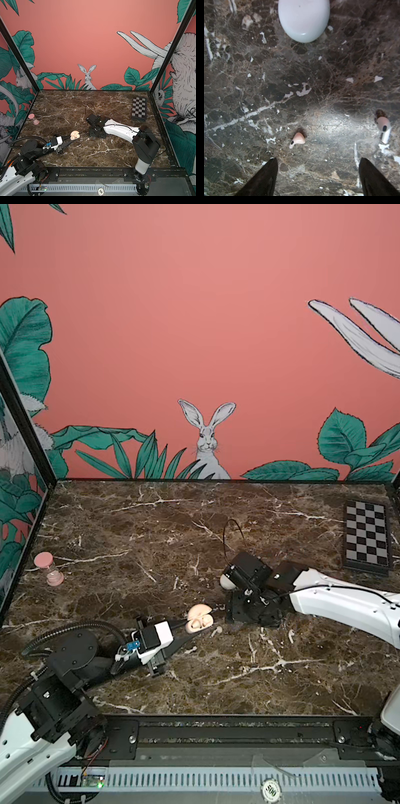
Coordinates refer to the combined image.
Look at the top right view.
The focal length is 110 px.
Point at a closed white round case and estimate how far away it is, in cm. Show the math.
Pixel: (304, 20)
Opposite edges: (279, 21), (328, 21)
Apparent span = 328 − 279 = 49 px
Actual span ≈ 4.6 cm
Depth = focal length × actual span ÷ apparent span = 110 × 4.6 ÷ 49 = 10.3 cm
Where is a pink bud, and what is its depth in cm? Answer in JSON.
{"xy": [297, 140], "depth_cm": 14.7}
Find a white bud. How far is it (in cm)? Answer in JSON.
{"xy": [383, 129], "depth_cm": 11.4}
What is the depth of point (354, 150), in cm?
14.6
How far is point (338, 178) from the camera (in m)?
0.164
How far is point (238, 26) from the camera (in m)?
0.134
